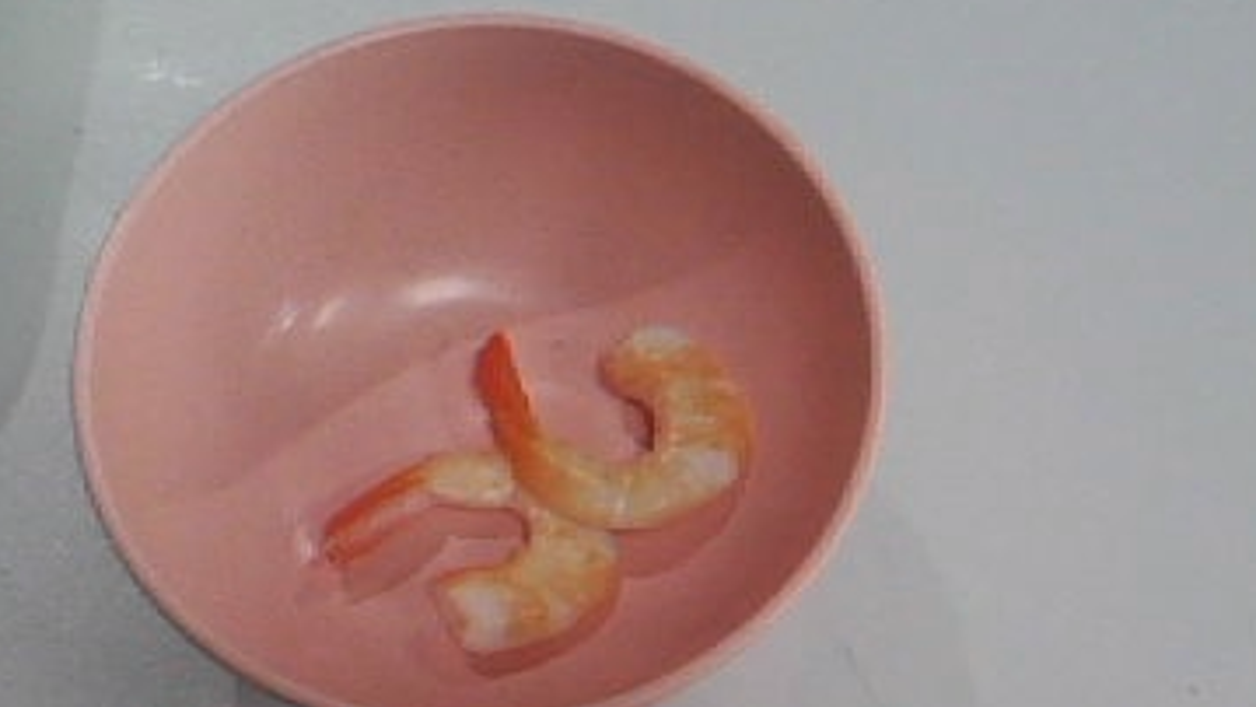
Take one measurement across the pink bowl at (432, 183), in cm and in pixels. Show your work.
Actual size ≈ 13.2 cm
Edge pixels: (75, 379), (879, 379)
Size in the image = 879 - 75 = 804 px
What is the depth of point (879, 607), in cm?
32.6
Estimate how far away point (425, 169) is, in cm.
32.9
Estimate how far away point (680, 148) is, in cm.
31.7
